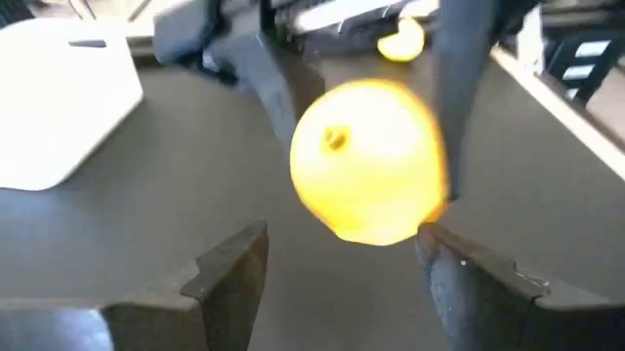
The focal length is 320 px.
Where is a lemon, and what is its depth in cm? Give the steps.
Location: (369, 174)
Edges: (291, 175), (443, 151)
Size in pixels = √((443 - 291)² + (175 - 151)²) = 154 px
Actual size ≈ 5.1 cm
Distance from the camera = focal length · actual size / size in pixels = 320 · 5.1 / 154 = 10.6 cm
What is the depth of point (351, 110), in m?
0.10
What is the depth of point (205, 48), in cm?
12.9
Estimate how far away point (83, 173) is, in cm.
30.6
